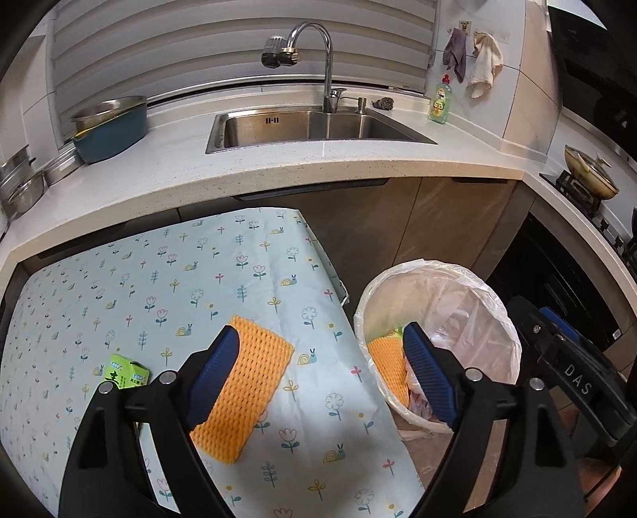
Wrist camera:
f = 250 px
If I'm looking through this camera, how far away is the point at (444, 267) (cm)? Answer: 34.4
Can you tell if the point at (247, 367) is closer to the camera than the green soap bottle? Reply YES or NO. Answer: YES
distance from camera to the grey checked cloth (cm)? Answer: not visible
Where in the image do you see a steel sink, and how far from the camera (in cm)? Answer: (311, 128), 79.0 cm
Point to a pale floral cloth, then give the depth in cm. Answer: (167, 279), 27.9 cm
